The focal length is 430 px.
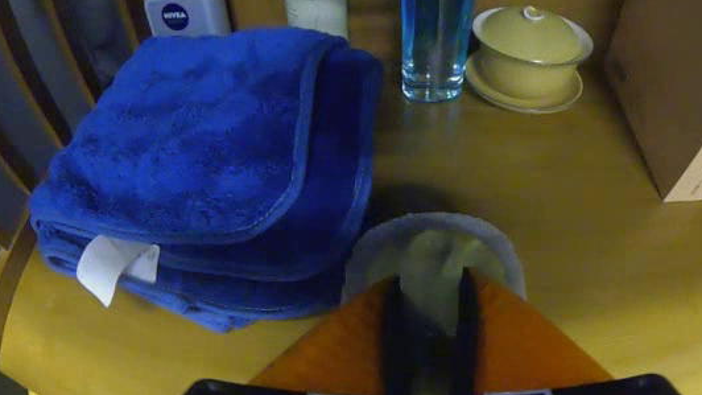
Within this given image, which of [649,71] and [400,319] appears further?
[649,71]

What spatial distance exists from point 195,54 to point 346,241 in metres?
0.16

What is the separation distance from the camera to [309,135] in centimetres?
20.3

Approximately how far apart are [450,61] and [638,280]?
8.70 inches

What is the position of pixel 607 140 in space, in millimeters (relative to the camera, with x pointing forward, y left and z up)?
(284, -193, 42)

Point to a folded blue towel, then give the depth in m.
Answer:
(217, 164), 0.192 m

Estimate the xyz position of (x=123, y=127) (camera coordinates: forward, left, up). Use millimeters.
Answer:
(215, 129, 37)

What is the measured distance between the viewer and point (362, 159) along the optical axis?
0.21 metres

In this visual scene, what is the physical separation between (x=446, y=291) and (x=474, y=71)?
0.779 feet

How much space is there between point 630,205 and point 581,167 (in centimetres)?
4.8

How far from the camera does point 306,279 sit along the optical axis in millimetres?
191

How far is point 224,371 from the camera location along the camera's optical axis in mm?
202

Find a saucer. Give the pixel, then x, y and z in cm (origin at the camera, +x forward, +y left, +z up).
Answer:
[529, 105], at (29.5, -13.3, 7.6)

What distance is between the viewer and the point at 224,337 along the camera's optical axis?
21.4 centimetres

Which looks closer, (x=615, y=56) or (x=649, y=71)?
(x=649, y=71)

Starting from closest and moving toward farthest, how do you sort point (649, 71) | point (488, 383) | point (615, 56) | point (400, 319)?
point (488, 383)
point (400, 319)
point (649, 71)
point (615, 56)

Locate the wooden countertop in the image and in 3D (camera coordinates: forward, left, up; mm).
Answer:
[627,251], at (223, -162, -46)

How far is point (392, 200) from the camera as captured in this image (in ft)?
0.89

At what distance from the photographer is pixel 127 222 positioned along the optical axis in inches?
7.63

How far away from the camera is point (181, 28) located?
31.3cm

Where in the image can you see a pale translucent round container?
(436, 250)
